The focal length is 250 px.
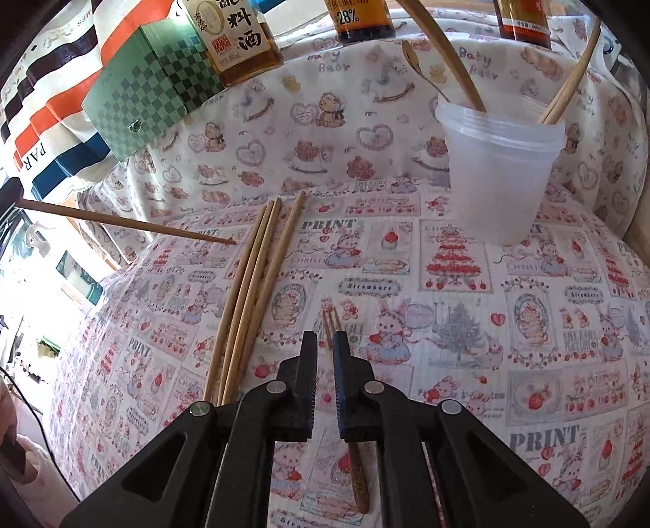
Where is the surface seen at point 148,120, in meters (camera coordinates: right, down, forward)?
(-0.208, -0.180, 0.195)

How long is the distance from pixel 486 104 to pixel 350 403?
23.0cm

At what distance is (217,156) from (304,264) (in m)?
0.18

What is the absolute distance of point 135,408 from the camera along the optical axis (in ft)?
0.52

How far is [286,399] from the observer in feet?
0.24

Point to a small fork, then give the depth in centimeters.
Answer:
(359, 482), 9.7 centimeters

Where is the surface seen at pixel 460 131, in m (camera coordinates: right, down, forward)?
(0.079, -0.084, 0.114)

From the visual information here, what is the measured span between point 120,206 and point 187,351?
0.40m

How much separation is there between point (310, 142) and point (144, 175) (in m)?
0.27

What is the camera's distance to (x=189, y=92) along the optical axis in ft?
0.60

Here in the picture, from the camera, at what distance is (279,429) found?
0.06 meters

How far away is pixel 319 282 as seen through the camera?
192mm

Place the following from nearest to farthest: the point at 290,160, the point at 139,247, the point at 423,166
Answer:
the point at 423,166
the point at 290,160
the point at 139,247

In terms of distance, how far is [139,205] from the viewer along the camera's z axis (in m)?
0.34

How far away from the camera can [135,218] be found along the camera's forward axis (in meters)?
0.39

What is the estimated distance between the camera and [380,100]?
180 millimetres

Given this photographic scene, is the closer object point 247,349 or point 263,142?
point 247,349

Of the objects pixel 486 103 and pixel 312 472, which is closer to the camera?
pixel 312 472
